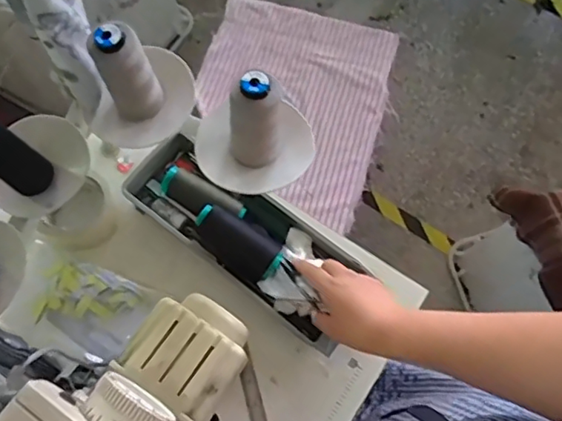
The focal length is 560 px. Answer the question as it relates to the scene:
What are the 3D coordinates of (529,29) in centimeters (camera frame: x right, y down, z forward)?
(80.0, -58.3, 180.2)

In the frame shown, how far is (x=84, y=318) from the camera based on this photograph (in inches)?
27.26

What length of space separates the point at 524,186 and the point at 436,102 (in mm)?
350

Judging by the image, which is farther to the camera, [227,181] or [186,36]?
[186,36]

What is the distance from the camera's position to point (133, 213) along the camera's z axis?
2.435 ft

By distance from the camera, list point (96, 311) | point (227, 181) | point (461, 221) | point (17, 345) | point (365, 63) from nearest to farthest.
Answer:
point (17, 345) → point (227, 181) → point (96, 311) → point (365, 63) → point (461, 221)

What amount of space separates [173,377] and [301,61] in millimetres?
867

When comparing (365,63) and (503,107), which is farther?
(503,107)

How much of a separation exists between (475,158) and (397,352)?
113.4cm

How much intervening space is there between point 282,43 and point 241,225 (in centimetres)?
70.5

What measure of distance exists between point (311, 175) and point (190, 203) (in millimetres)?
454

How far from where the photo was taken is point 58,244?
0.729 m

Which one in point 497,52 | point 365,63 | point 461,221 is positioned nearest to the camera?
point 365,63

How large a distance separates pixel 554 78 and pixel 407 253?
73.6 centimetres

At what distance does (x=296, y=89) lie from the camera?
1.241m

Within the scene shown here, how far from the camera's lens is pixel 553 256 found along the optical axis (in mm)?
1069

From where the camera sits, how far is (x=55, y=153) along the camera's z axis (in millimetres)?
641

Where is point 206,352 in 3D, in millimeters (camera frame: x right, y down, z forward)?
(-75, 144, 567)

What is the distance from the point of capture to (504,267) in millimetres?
1436

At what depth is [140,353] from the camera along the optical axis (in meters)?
0.571

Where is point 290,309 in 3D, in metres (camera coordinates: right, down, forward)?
(0.011, 0.121, 0.688)

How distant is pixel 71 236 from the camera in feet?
2.402
